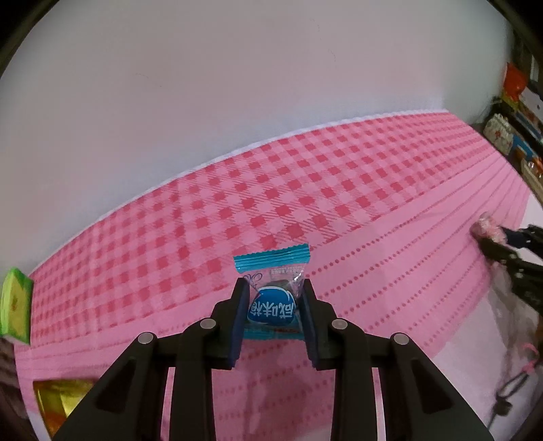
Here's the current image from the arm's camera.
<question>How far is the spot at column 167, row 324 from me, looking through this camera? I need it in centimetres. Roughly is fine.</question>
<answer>15 cm.</answer>
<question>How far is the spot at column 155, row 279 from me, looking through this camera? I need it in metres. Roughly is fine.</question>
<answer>0.17 m.</answer>
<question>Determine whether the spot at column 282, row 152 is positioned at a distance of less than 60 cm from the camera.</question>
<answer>Yes.</answer>
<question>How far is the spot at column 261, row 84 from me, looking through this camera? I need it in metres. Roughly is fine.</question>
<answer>0.21 m.</answer>
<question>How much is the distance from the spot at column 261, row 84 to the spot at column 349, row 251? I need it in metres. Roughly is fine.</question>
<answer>0.21 m.</answer>
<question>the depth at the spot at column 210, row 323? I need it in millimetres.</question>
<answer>73 mm.</answer>
